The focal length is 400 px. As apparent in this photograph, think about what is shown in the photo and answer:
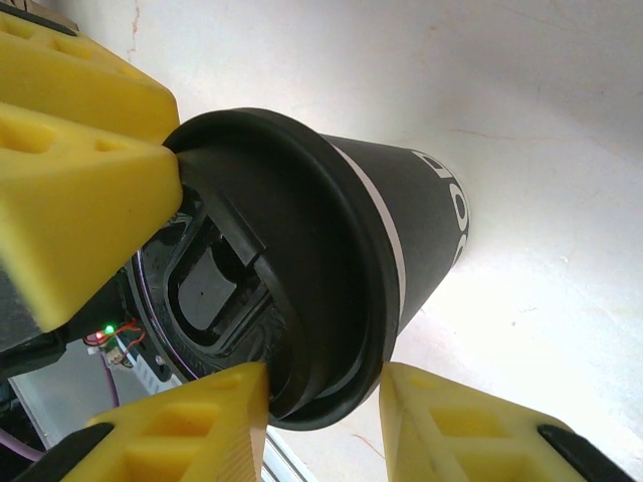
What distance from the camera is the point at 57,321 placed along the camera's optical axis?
0.243 feet

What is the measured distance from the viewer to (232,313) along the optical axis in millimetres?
94

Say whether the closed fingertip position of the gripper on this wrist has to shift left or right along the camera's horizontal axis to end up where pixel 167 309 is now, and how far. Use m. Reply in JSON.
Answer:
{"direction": "left", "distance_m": 0.045}

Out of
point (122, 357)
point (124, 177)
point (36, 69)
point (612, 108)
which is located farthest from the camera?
point (122, 357)

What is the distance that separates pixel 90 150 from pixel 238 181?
2.8 centimetres

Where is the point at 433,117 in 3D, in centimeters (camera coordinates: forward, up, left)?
(17.9, 5.6, -5.2)

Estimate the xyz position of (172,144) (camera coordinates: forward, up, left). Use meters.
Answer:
(0.106, 0.026, 0.039)

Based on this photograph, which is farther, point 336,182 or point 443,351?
point 443,351

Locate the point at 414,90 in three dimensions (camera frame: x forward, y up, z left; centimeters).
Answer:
(18.1, 6.9, -4.4)

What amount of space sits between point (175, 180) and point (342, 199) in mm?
37

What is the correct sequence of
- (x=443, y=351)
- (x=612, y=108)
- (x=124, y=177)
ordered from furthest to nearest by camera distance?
(x=443, y=351) > (x=612, y=108) > (x=124, y=177)

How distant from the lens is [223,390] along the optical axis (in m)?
0.08

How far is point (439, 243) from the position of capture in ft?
0.45

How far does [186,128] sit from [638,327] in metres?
0.17

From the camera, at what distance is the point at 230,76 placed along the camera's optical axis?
0.816 feet

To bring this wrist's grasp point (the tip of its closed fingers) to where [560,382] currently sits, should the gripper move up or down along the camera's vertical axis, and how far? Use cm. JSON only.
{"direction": "down", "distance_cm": 2.8}

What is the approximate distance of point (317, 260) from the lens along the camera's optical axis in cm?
8.4

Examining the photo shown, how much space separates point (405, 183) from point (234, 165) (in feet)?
0.18

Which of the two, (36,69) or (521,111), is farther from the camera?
(521,111)

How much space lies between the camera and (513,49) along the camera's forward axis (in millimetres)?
154

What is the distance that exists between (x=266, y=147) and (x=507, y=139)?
115mm

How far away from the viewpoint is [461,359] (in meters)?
0.20

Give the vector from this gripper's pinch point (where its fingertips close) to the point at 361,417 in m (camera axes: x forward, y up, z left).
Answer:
(0.150, -0.076, -0.025)

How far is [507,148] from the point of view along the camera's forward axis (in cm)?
16.3

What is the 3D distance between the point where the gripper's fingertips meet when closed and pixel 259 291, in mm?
28

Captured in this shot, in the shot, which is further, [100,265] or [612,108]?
[612,108]

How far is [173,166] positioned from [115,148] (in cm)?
1.2
